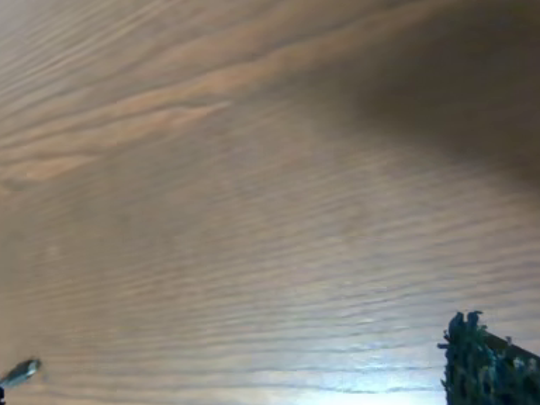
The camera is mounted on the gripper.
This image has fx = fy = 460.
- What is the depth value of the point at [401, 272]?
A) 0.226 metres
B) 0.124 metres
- A) 0.226 metres
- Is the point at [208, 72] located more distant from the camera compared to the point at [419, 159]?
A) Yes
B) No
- A) Yes
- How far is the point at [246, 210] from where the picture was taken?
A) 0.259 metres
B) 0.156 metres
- A) 0.259 metres
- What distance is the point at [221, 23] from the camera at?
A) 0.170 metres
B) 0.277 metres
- B) 0.277 metres
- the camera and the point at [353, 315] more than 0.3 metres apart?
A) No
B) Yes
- A) No
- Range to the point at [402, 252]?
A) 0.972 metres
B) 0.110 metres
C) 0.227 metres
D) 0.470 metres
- C) 0.227 metres
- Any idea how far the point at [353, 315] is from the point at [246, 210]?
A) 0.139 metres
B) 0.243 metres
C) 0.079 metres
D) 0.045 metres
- C) 0.079 metres
